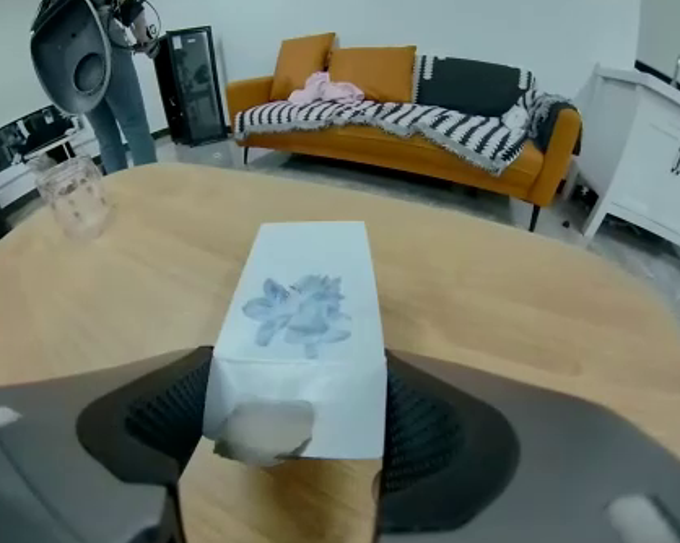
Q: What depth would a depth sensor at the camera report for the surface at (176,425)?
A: 6.3 centimetres.
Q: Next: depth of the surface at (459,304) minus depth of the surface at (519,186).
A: -66.5 centimetres.
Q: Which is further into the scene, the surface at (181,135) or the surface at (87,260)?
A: The surface at (181,135).
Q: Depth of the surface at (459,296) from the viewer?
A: 18.9 centimetres.
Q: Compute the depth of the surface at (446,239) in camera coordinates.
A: 23.6 centimetres.
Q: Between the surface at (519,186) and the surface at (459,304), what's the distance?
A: 96.3 centimetres.
